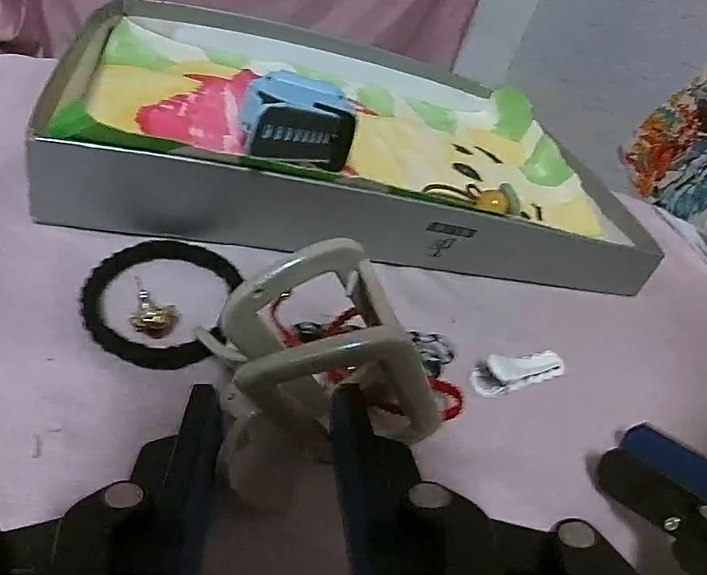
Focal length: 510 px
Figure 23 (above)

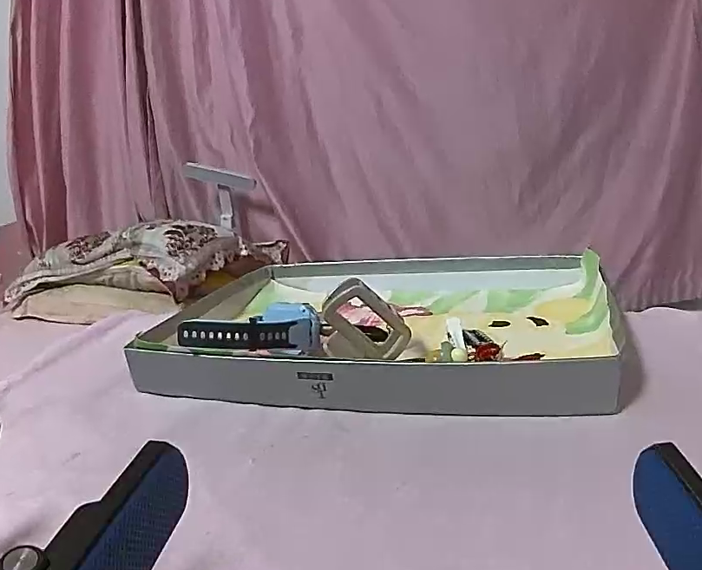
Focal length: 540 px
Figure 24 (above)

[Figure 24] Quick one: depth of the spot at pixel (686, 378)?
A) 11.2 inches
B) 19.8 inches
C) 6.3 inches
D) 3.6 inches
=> A
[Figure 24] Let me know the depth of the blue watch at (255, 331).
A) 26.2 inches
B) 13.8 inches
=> B
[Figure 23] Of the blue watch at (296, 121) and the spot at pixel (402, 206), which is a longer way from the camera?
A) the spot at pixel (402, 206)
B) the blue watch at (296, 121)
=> A
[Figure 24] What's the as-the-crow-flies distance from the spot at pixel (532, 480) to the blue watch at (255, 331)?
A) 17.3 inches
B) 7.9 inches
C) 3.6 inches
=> B
